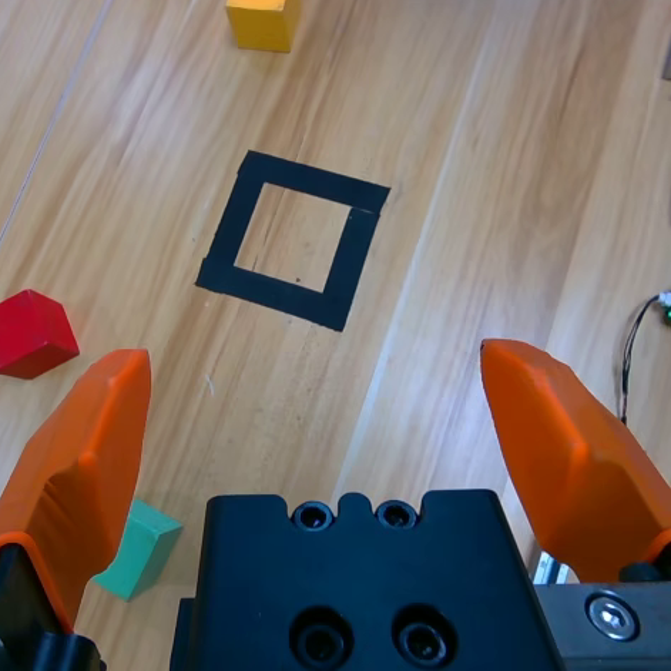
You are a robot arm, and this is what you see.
Moving sideways, through which edge could the red cube near column 24, row 332 leave the frame only after the longer trip: left or right?
Answer: Right.
After turning the image a quarter turn clockwise, would the black tape sit below or above the green cube near column 148, row 539?
Answer: Below.
After the wrist spins the camera 180 degrees about its viewing axis, where does the red cube near column 24, row 332 appear, right or left?
Answer: Right.
If this photo were cropped to just its left half, would most of the green cube near column 148, row 539 survive the crop?
Answer: Yes.
The red cube near column 24, row 332 is bigger than the black tape in real life: true or false?
Answer: False.
If this photo were flipped upside down, would the black tape appear below the green cube near column 148, row 539?
Answer: Yes.
